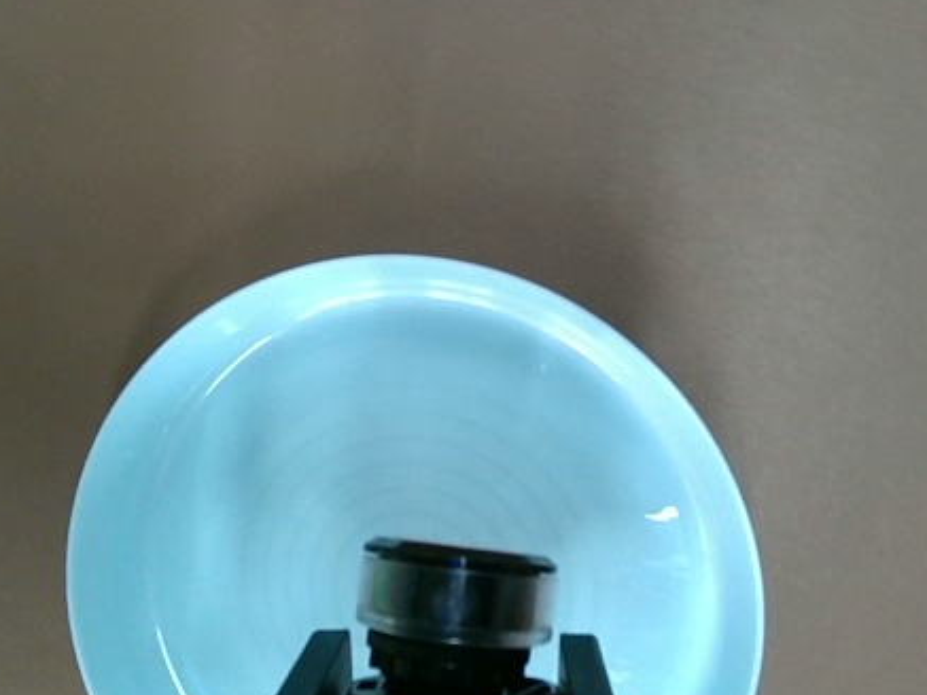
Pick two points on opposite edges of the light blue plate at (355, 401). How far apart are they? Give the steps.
Physical size ≈ 17.6 cm
Edges: (72, 515), (742, 508)
Apparent size = sqrt((742 - 72)^2 + (515 - 508)^2) = 670 px
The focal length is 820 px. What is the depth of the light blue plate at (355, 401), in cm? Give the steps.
Depth = focal length * physical size / apparent size = 820 * 17.6 / 670 = 21.5 cm
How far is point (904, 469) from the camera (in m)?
0.210
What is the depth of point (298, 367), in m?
0.219
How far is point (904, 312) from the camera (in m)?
0.204
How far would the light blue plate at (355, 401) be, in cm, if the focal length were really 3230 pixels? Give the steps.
Depth = focal length * physical size / apparent size = 3230 * 17.6 / 670 = 84.8 cm
